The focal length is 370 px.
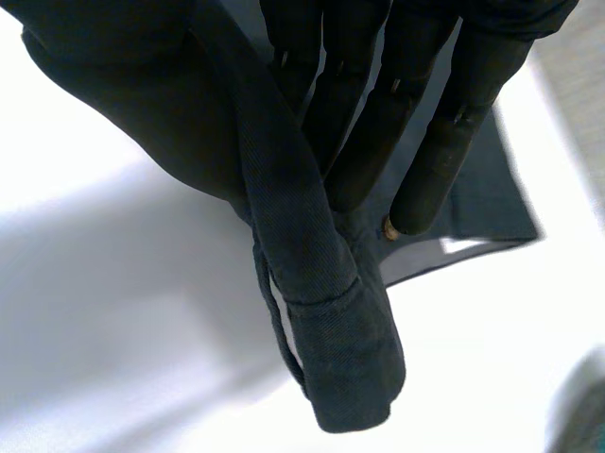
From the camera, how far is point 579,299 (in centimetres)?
48.3

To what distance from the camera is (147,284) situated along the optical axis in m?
0.181

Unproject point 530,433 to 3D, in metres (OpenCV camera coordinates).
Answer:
(0.203, 0.185, 0.323)

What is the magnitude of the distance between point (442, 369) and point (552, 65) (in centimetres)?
54.0

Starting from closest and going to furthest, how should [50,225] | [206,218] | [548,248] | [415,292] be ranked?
[50,225]
[206,218]
[415,292]
[548,248]

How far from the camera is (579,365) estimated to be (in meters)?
0.422

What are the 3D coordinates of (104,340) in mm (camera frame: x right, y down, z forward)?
(-88, 53, 168)

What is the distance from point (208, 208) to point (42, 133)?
0.086m

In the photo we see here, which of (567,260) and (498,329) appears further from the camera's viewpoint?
(567,260)

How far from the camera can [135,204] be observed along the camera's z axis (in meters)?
0.188

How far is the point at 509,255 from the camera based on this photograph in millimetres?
403

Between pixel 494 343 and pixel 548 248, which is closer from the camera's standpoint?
pixel 494 343

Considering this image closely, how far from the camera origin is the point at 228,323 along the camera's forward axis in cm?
19.8

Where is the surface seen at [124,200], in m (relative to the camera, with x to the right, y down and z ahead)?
(-0.087, -0.011, 0.186)

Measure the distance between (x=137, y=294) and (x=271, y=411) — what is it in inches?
3.66

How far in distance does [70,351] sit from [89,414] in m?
0.028

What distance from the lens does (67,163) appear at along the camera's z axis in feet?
0.584

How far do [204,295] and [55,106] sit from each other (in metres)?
0.120

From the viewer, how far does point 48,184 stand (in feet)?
0.564

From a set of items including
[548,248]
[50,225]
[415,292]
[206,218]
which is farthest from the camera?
[548,248]

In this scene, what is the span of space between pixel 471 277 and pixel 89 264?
0.311 metres

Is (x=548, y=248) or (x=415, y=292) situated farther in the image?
(x=548, y=248)

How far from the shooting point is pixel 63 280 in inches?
6.54
